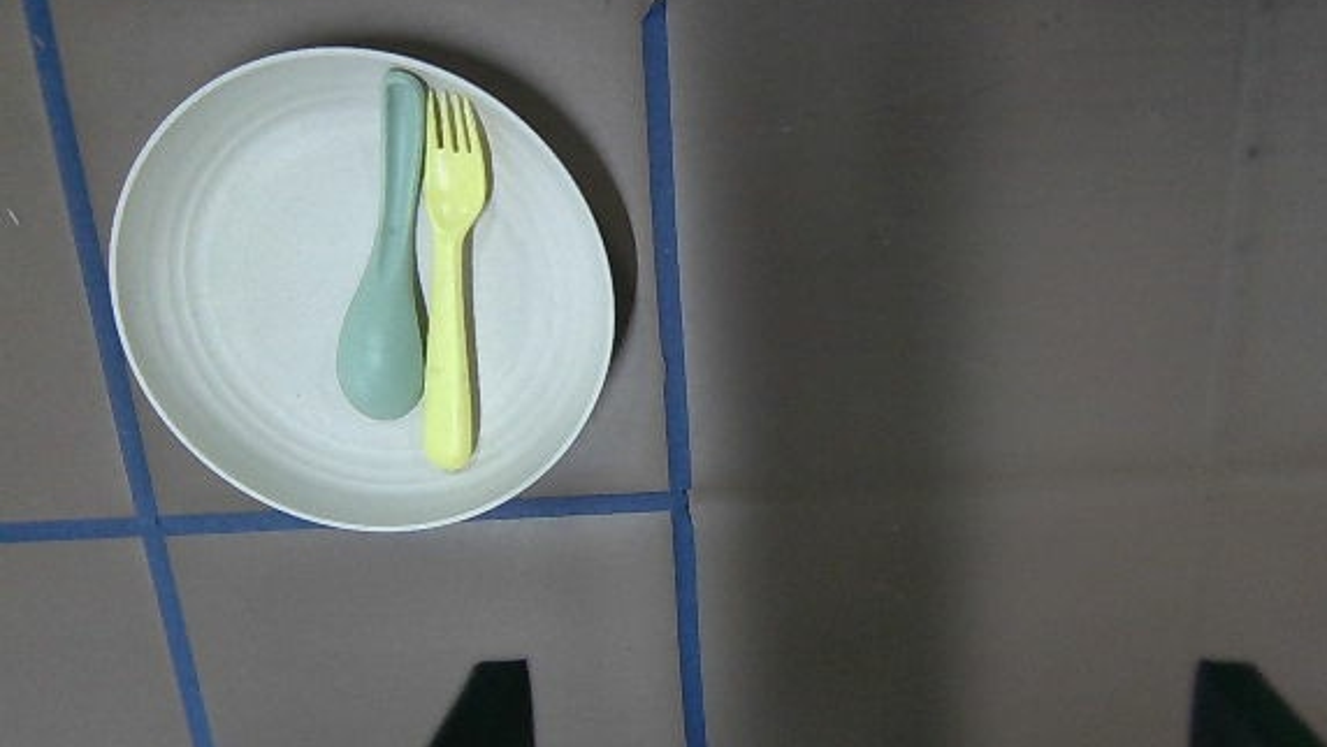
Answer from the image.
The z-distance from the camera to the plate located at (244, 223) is 45 centimetres.
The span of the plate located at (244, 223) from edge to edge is 20 centimetres.
